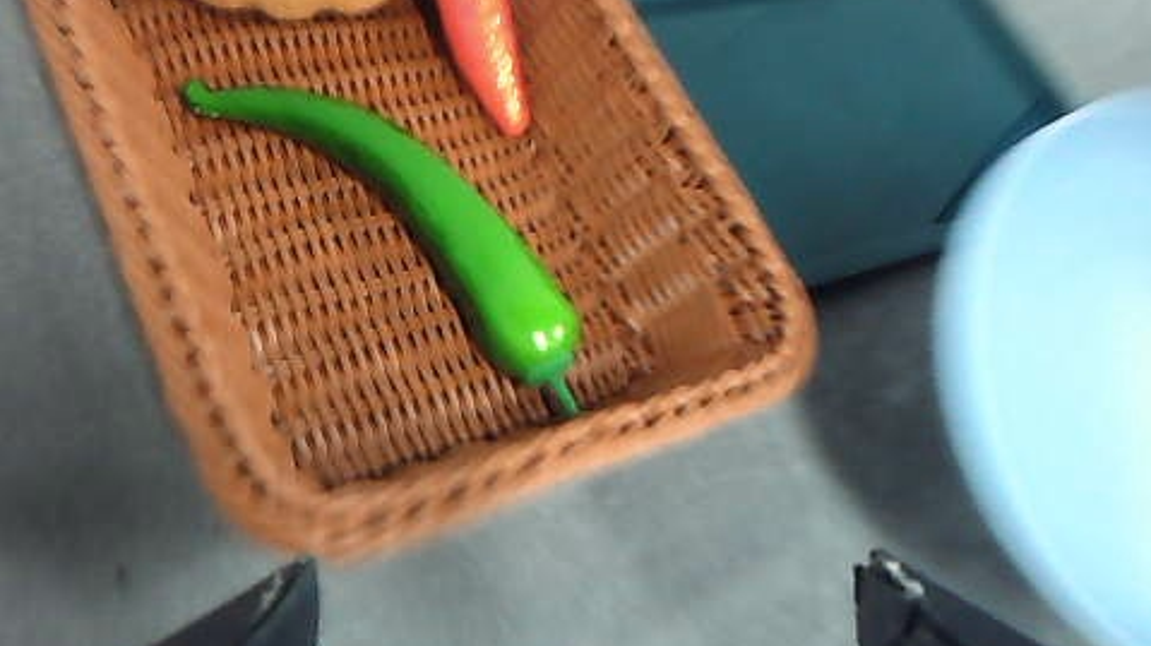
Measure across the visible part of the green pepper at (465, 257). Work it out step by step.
True size: about 14.0 cm
Opposite edges: (262, 87), (576, 351)
Size in pixels = sqrt((576 - 262)^2 + (351 - 87)^2) = 410 px
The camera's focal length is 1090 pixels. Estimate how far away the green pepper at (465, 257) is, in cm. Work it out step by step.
Depth = focal length * true size / size in pixels = 1090 * 14.0 / 410 = 37.2 cm
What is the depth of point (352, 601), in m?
0.33
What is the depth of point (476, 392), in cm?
35.8
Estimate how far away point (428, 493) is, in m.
0.28
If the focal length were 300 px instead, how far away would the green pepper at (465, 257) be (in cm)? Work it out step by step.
Depth = focal length * true size / size in pixels = 300 * 14.0 / 410 = 10.2 cm
